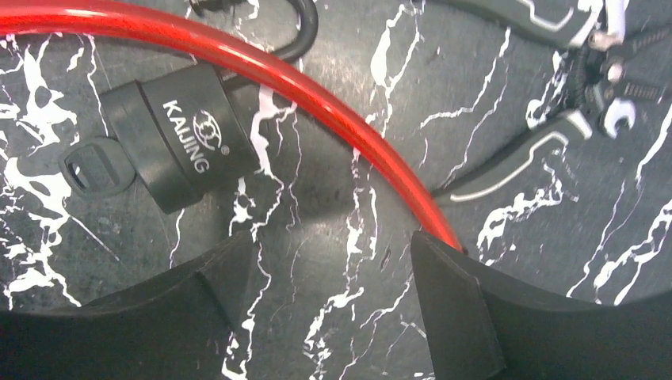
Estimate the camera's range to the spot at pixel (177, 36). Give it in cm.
Around 13.6 centimeters.
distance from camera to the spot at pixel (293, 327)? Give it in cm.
Roughly 20.9 centimeters.
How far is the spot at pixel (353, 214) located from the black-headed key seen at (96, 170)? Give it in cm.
They're about 12.6 centimeters apart.
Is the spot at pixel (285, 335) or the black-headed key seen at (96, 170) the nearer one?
Pretty sure it's the black-headed key seen at (96, 170).
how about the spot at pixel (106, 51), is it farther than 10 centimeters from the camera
yes
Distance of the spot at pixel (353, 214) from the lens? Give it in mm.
Looks like 197 millimeters.
